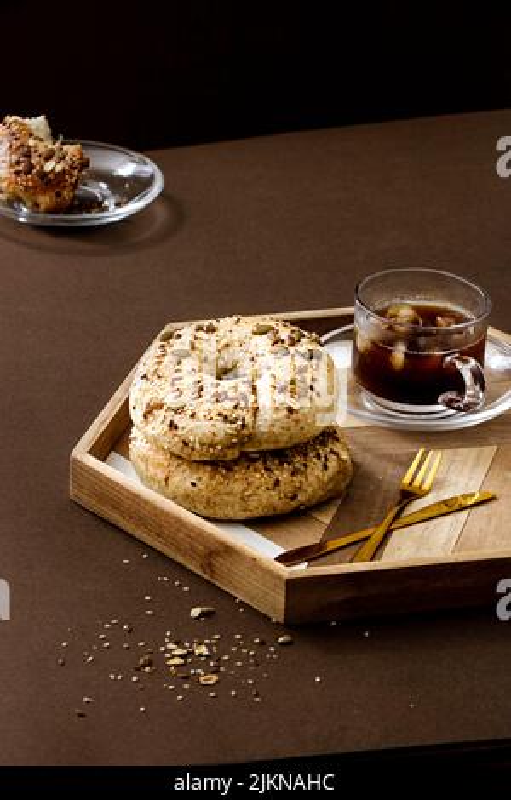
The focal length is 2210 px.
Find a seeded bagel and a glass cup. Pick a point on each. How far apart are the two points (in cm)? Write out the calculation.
Seeded bagel: at (247, 477), depth ≈ 117.4 cm
Glass cup: at (419, 341), depth ≈ 128.4 cm
Offset across the image ≈ 12.5 cm
Depth offset = 128.4 − 117.4 = 11.0 cm
Straight-line distance = √(offset across the image² + depth offset²) = √(12.5² + 11.0²) = 16.7 cm
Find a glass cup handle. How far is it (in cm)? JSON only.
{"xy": [470, 385], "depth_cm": 126.8}
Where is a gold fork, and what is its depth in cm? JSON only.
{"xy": [406, 496], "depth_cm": 120.9}
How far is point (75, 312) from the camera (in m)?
1.419
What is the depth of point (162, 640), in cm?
112.0
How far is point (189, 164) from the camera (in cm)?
163.2
